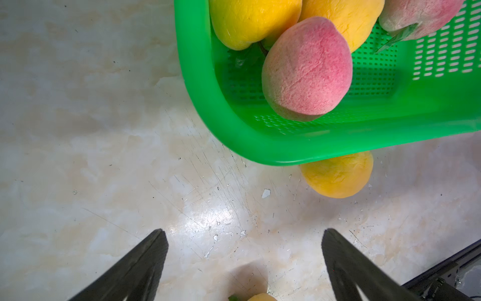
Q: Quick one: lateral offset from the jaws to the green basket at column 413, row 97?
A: 26.5 cm right.
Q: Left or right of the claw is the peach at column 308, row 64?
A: Right.
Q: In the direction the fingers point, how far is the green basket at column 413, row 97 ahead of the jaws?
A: ~19.9 cm.
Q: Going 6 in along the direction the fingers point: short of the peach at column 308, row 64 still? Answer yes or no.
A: No.
